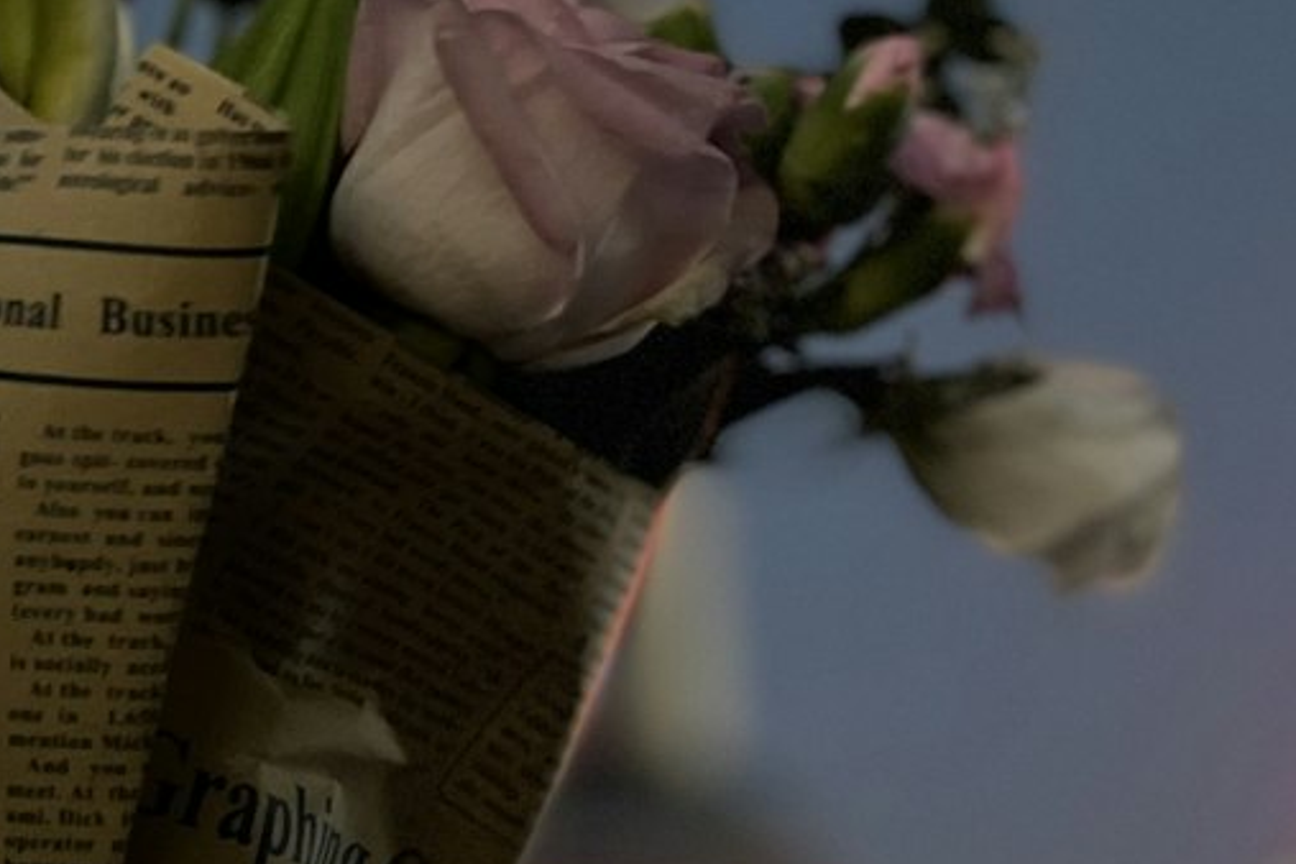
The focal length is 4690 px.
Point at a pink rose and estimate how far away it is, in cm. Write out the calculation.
Pixel: (540, 159)
Edge pixels: (356, 37), (724, 290)
Apparent size = sqrt((724 - 356)**2 + (290 - 37)**2) = 447 px
Physical size ~ 5.8 cm
Depth = focal length * physical size / apparent size = 4690 * 5.8 / 447 = 60.9 cm
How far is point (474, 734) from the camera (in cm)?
62.4
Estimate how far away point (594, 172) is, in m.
0.60
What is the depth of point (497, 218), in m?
0.60
